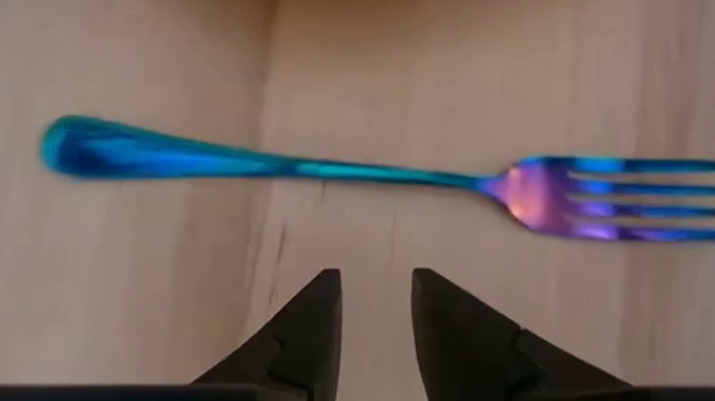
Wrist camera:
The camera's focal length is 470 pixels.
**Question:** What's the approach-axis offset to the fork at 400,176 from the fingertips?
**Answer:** The fork at 400,176 is 3.4 centimeters ahead.

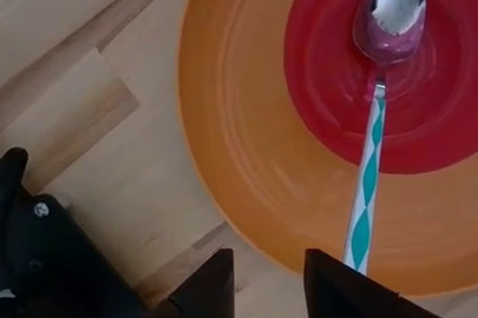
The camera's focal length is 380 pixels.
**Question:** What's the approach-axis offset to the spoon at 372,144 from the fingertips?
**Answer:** The spoon at 372,144 is 9.2 centimeters ahead.

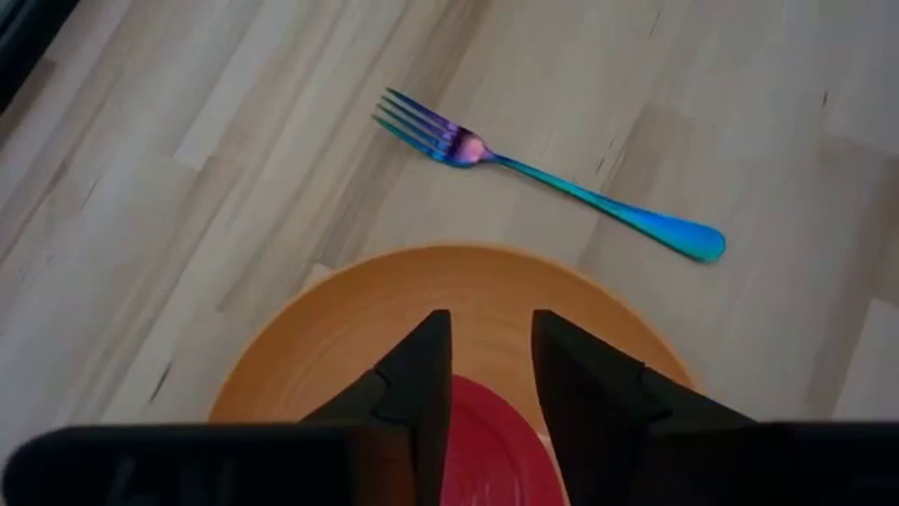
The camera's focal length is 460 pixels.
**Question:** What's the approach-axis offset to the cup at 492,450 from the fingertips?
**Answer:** The cup at 492,450 is 8.2 centimeters ahead.

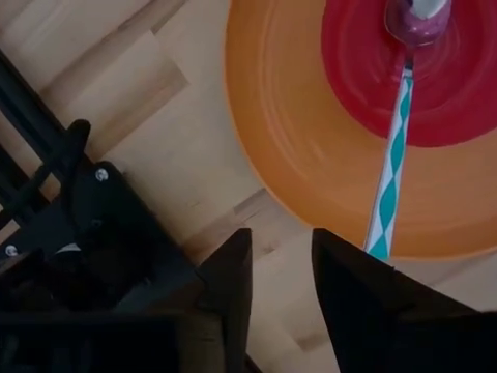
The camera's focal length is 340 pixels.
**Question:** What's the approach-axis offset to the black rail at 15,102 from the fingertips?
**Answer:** The black rail at 15,102 is 15.7 centimeters ahead.

